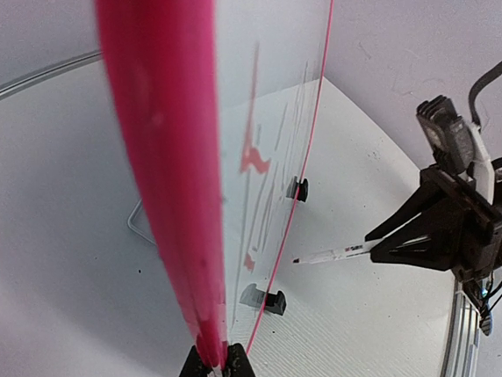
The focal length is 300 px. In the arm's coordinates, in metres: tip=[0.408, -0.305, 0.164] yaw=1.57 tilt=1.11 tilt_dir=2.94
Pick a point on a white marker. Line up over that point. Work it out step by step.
White marker: pixel (361, 249)
Where the gripper would land: (150, 371)
Gap right in the picture: about 0.139 m
Gap up in the picture: about 0.086 m
Picture right, in the arm's axes = (cos(yaw), sin(yaw)) = (cos(1.57), sin(1.57)) = (0.001, 1.000)
Picture up, in the arm's axes = (-sin(yaw), cos(yaw)) = (-1.000, 0.001)
Move = gap right * picture right + gap up * picture up = 0.139 * (0.001, 1.000) + 0.086 * (-1.000, 0.001) = (-0.086, 0.139) m
Goal = tip + move = (0.408, -0.305) + (-0.086, 0.139) = (0.322, -0.166) m
Distance to move = sqrt((-0.086)^2 + 0.139^2) = 0.163 m
Lined up before moving (within 0.02 m)? 0.163 >= 0.02, so no
